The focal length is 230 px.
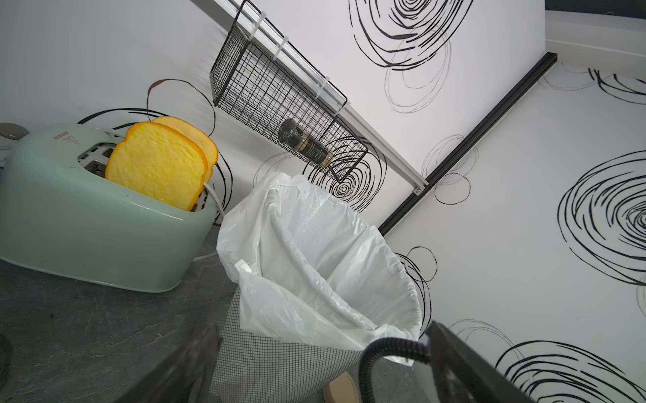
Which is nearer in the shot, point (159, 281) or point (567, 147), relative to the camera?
point (159, 281)

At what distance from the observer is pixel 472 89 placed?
689 millimetres

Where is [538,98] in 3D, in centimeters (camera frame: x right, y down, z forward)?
(69.6, -31.7, 71.6)

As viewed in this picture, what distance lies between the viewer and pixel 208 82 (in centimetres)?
43.9

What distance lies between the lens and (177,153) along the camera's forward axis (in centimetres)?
31.1

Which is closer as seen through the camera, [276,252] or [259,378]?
[276,252]

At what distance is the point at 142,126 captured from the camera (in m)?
0.287

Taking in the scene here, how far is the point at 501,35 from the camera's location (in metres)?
0.610

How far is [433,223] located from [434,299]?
0.247 metres

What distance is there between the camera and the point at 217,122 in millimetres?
487

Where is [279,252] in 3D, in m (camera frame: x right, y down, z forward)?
(-0.041, 0.045, 0.224)

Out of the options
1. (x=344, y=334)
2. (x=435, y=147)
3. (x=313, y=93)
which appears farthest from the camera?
(x=435, y=147)

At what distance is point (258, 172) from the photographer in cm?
59.8

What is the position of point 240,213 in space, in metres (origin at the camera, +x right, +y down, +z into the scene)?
(-0.092, 0.010, 0.258)

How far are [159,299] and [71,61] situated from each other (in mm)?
382

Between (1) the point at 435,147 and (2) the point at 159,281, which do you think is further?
(1) the point at 435,147

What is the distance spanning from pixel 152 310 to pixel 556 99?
44.77 inches

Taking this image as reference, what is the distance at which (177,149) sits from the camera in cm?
30.9

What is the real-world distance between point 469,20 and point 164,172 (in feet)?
2.419

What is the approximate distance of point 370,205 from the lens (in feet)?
2.792

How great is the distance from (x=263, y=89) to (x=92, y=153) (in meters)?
0.282

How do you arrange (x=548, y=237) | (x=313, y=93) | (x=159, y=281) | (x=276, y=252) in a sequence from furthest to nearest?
(x=548, y=237)
(x=313, y=93)
(x=159, y=281)
(x=276, y=252)

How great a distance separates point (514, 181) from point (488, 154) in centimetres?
12.4
